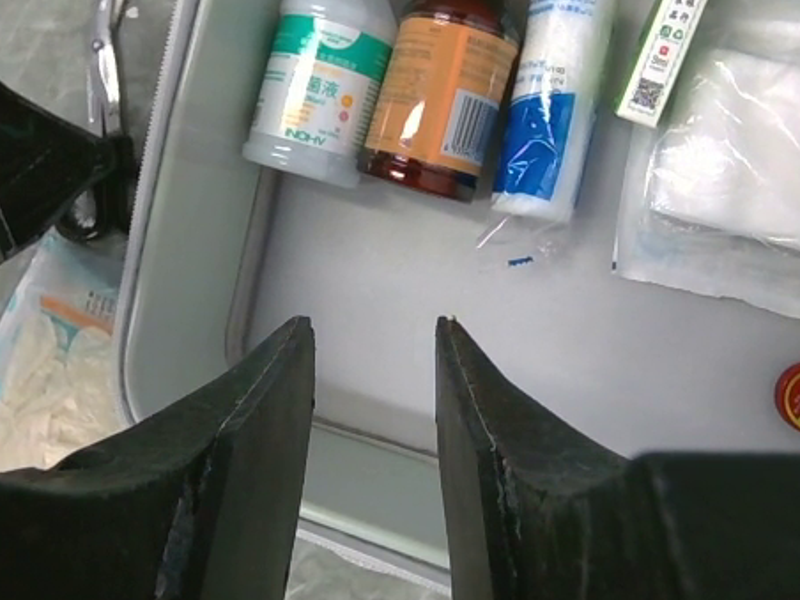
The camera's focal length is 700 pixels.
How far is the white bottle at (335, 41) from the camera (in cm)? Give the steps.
True size ≈ 4.1 cm
Opposite edges: (279, 27), (388, 56)
Size in pixels = √((388 - 279)² + (56 - 27)²) = 113 px
Depth = focal length × true size / size in pixels = 700 × 4.1 / 113 = 25.4 cm
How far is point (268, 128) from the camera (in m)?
0.250
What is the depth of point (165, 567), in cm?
6.0
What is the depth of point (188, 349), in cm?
26.0
